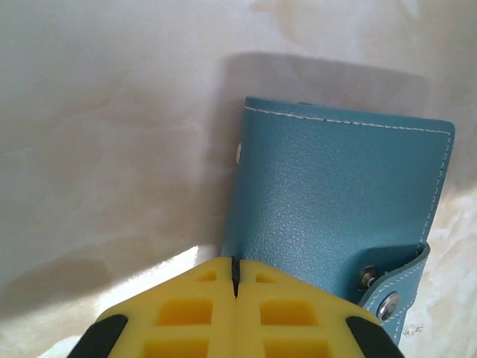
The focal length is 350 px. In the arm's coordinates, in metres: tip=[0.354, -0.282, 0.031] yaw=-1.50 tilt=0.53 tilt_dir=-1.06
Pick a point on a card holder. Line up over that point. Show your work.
Card holder: at (336, 193)
Going straight down, the gripper lands at: (213, 251)
Error right in the picture ≈ 0.029 m
Error up in the picture ≈ 0.020 m
Picture right, in the arm's axes = (cos(yaw), sin(yaw)) = (cos(-1.50), sin(-1.50)) = (0.071, -0.997)
Picture up, in the arm's axes = (-sin(yaw), cos(yaw)) = (0.997, 0.071)
Move = error right × picture right + error up × picture up = 0.029 × (0.071, -0.997) + 0.020 × (0.997, 0.071) = (0.022, -0.027) m
New position = tip + move = (0.354, -0.282) + (0.022, -0.027) = (0.376, -0.309) m
Distance to move = √(0.022² + (-0.027)²) = 0.035 m
Lined up to begin with (within 0.02 m)? 0.035 ≥ 0.02, so no
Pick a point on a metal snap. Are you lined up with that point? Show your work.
Metal snap: at (389, 303)
Going straight down, the gripper lands at: (213, 251)
Error right in the picture ≈ 0.049 m
Error up in the picture ≈ -0.018 m
Picture right, in the arm's axes = (cos(yaw), sin(yaw)) = (cos(-1.50), sin(-1.50)) = (0.071, -0.997)
Picture up, in the arm's axes = (-sin(yaw), cos(yaw)) = (0.997, 0.071)
Move = error right × picture right + error up × picture up = 0.049 × (0.071, -0.997) + (-0.018) × (0.997, 0.071) = (-0.014, -0.050) m
New position = tip + move = (0.354, -0.282) + (-0.014, -0.050) = (0.340, -0.332) m
Distance to move = √((-0.014)² + (-0.050)²) = 0.052 m
Lined up (within 0.02 m)? 0.052 ≥ 0.02, so no
